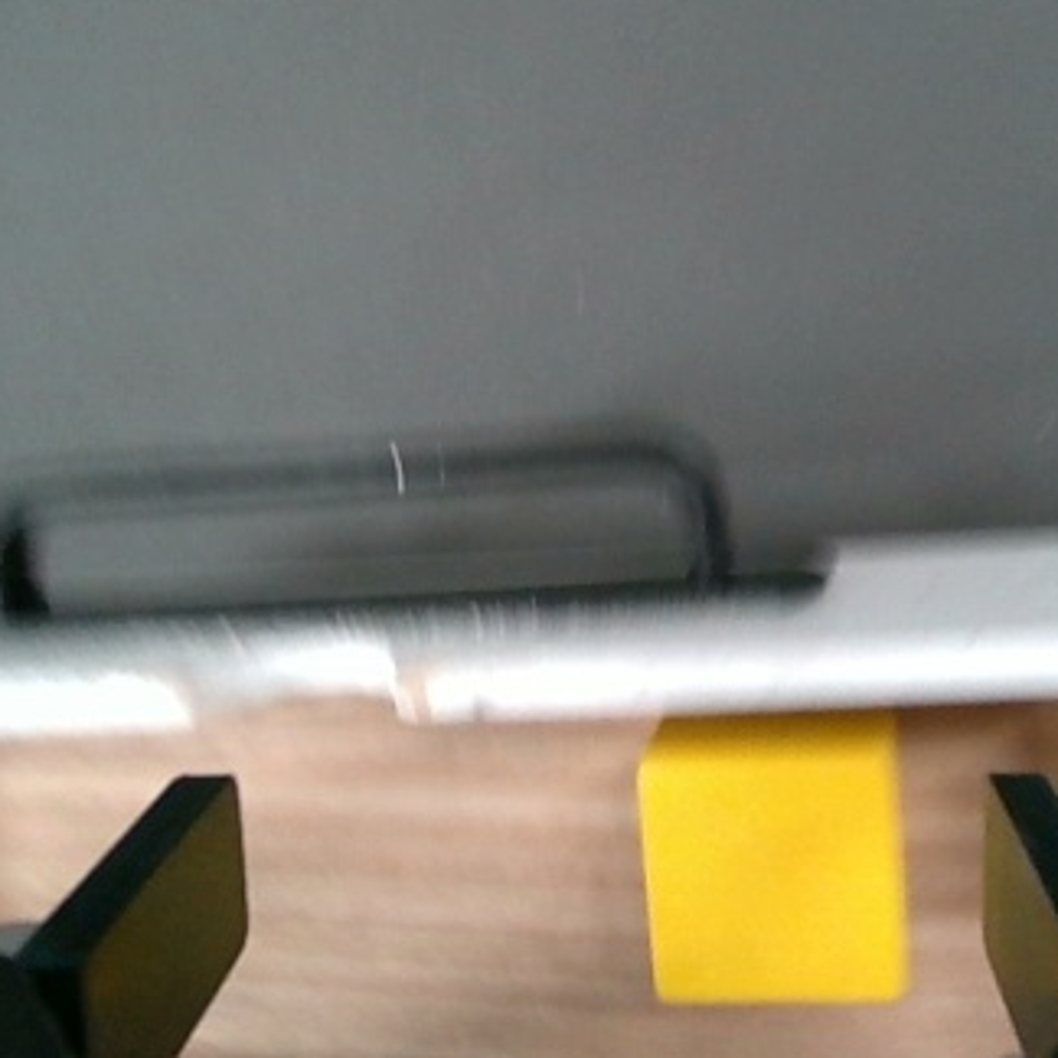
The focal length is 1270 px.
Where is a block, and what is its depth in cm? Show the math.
Position in the image: (772, 857)
Edge pixels: (765, 720), (782, 1003)
Size in pixels = √((782 - 765)² + (1003 - 720)²) = 284 px
Real size ≈ 6.0 cm
Distance from the camera = focal length × real size / size in pixels = 1270 × 6.0 / 284 = 26.8 cm
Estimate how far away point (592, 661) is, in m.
0.24
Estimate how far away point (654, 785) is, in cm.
27.3
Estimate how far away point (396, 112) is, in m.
0.41
